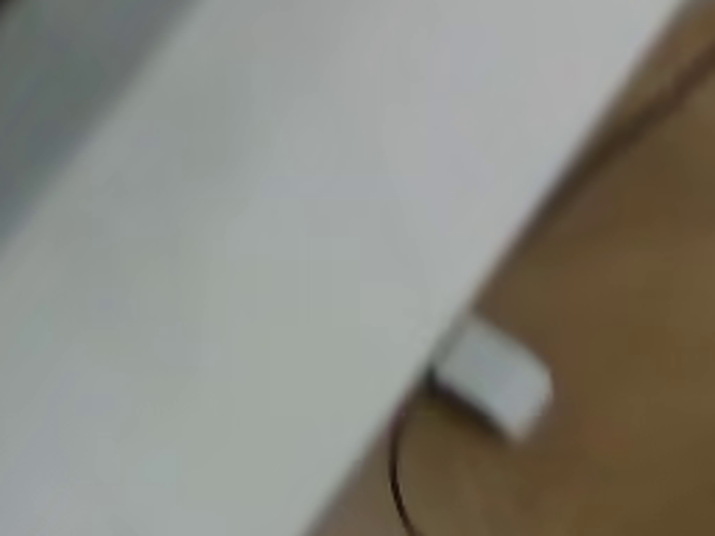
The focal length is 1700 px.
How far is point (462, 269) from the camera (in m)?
0.434
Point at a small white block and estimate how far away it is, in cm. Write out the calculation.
Location: (492, 381)
Endpoints: (471, 411), (518, 342)
Span in the image = √((518 - 471)² + (411 - 342)²) = 83 px
Actual span ≈ 7.1 cm
Depth = focal length · actual span / span in the image = 1700 · 7.1 / 83 = 145.4 cm
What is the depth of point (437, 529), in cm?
142.0
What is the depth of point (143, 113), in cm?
43.7
